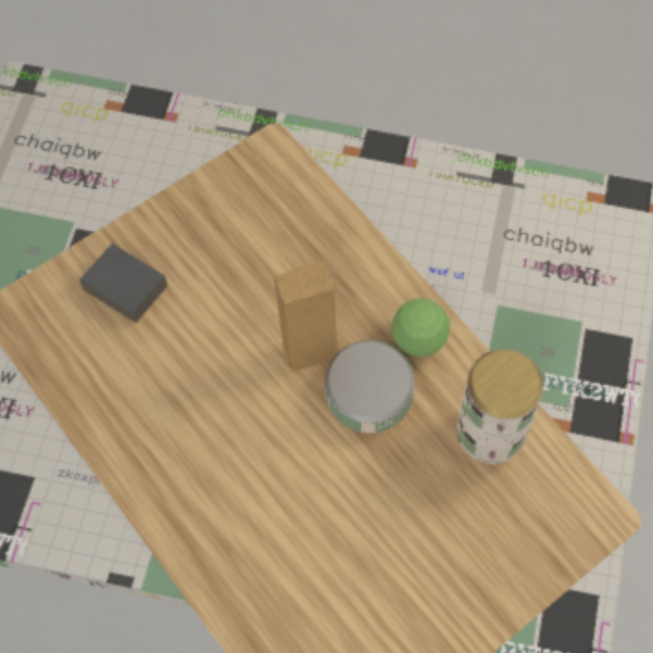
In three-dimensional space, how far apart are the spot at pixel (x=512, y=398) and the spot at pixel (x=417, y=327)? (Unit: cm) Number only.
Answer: 14.5
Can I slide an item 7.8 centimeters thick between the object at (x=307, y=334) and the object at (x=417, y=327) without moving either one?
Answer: No.
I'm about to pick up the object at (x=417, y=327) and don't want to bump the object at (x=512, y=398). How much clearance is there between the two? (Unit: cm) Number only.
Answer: 5.7
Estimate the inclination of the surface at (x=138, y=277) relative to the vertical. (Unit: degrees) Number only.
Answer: 90
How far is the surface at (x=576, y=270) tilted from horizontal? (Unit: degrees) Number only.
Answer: 0
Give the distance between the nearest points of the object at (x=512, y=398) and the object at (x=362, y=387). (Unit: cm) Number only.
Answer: 4.7
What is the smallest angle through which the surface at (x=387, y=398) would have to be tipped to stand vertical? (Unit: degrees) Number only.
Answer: 89
